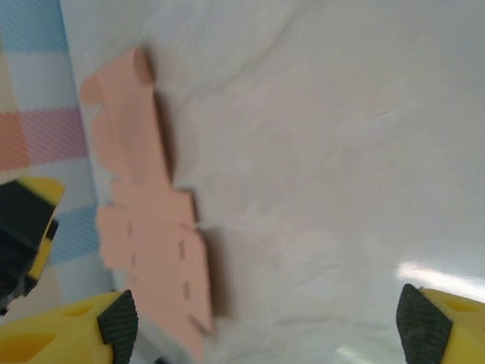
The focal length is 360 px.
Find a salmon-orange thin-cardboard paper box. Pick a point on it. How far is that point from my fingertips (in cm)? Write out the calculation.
Where the fingertips would meet: pixel (267, 308), depth ≈ 9.3 cm
Salmon-orange thin-cardboard paper box: pixel (151, 236), depth ≈ 44.0 cm
Ahead = object depth - fingertip depth = 44.0 - 9.3 = 34.7 cm
Right of the fingertips ≈ -13.7 cm
Down from the fingertips ≈ 4.2 cm
Distance = √(ahead² + right² + down²) = √(34.7² + (-13.7)² + 4.2²) = 37.5 cm
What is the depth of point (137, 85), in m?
0.379
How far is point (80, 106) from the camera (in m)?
0.552
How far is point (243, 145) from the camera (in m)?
0.266
